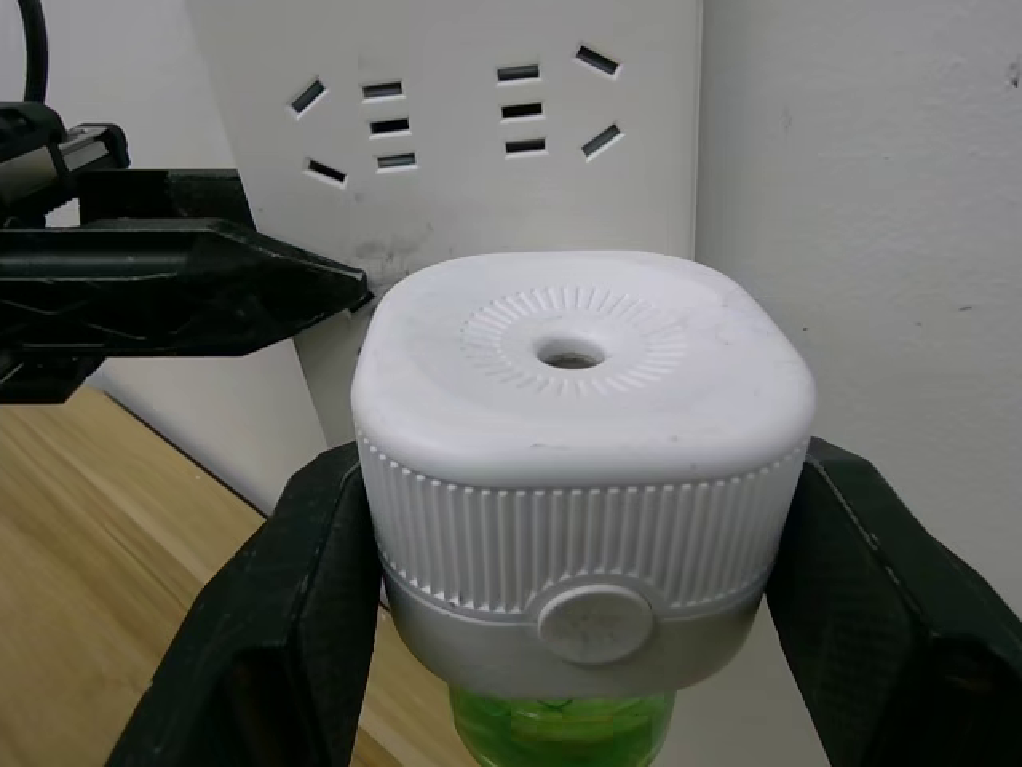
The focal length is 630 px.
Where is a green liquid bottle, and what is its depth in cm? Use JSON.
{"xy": [559, 727], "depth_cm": 9.1}
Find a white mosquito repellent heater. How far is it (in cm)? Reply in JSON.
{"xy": [575, 433], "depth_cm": 6.3}
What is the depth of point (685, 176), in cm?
12.5
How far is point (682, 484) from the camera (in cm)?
6.3
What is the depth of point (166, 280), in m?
0.113
